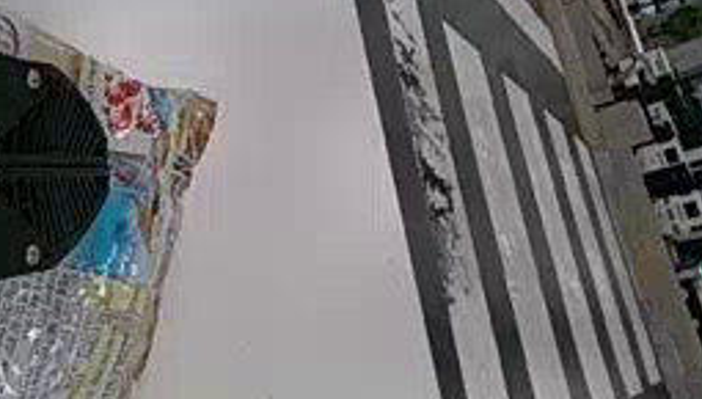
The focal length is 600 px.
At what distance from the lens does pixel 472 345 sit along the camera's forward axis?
8.130 ft

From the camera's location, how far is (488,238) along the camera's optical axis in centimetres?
302.0

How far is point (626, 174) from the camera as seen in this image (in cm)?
715.0

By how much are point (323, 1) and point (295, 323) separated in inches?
12.13

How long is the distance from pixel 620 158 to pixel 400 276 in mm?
7301

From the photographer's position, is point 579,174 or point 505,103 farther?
point 579,174

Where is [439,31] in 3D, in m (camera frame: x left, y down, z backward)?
(-0.482, -0.936, -3.330)

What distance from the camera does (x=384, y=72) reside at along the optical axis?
2538 millimetres

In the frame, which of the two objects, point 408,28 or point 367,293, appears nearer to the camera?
point 367,293

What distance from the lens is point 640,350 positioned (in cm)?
521.7

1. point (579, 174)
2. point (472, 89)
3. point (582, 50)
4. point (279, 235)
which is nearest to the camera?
point (279, 235)

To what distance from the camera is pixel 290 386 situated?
0.362 metres

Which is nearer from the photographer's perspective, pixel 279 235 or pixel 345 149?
pixel 279 235

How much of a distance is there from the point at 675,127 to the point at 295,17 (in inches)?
373.30

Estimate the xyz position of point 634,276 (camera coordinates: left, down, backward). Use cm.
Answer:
(-268.1, 72.4, -602.2)

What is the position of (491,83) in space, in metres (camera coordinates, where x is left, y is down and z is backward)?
(-0.896, -0.752, -3.924)

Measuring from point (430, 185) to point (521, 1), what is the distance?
378.0 cm

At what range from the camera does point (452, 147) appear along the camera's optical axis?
2.981m

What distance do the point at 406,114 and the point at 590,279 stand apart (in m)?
2.589

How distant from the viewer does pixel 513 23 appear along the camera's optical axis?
5043 mm

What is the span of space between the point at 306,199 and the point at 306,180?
0.016 m

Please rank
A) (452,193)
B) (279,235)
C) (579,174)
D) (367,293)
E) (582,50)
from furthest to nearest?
(582,50) > (579,174) > (452,193) > (367,293) > (279,235)

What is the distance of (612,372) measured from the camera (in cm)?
424.7
